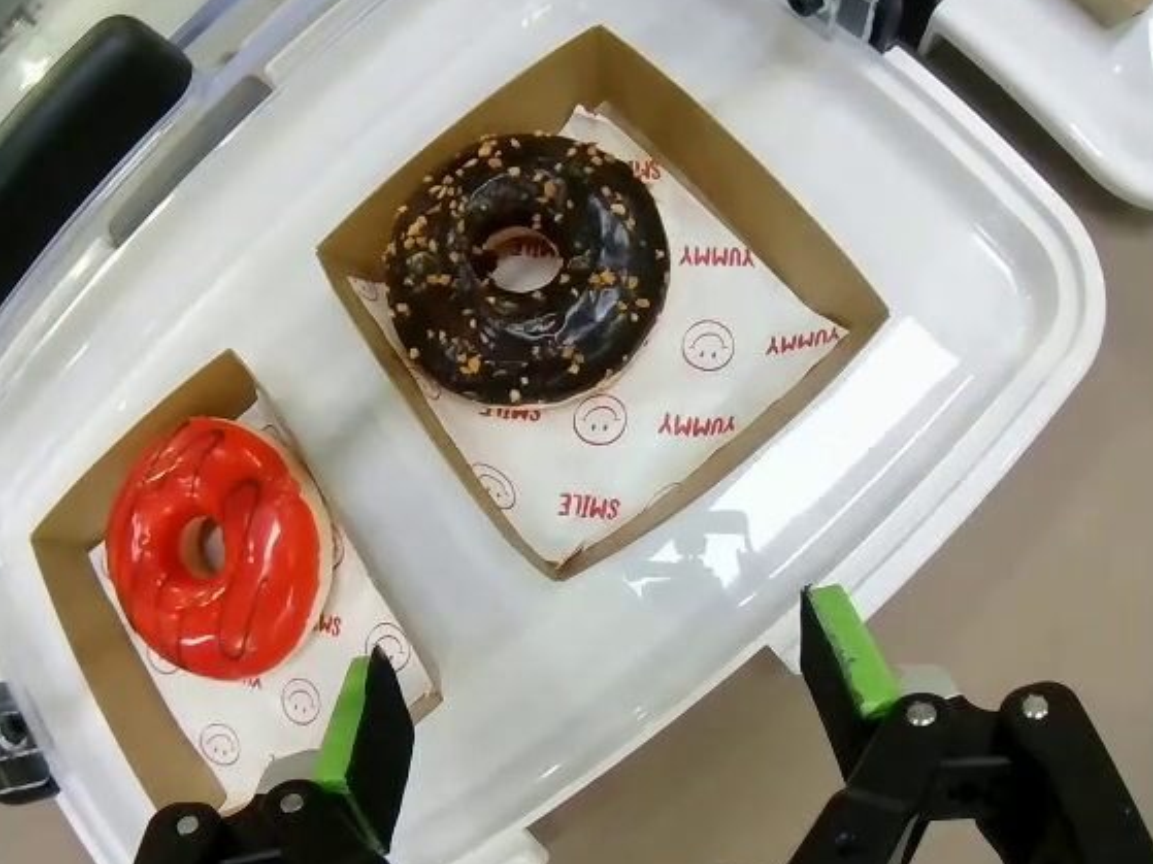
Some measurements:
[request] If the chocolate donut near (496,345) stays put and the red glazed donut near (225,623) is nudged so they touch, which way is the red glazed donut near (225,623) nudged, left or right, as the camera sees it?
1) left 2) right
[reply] 2
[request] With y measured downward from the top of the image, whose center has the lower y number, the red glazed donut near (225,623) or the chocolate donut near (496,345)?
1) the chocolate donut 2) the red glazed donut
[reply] 1
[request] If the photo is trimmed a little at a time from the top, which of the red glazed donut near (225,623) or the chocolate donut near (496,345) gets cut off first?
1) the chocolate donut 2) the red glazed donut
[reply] 1
